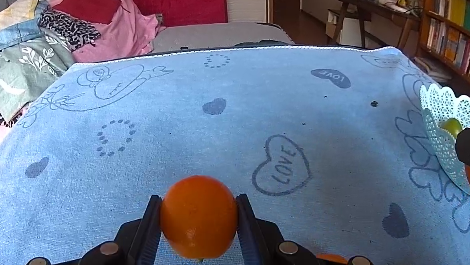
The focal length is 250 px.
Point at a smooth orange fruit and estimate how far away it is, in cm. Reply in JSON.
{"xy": [197, 207], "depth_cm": 10.5}
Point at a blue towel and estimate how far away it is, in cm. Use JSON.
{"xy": [320, 133], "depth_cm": 25.8}
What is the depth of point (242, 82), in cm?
36.1
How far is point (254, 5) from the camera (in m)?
2.922
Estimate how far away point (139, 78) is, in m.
0.392
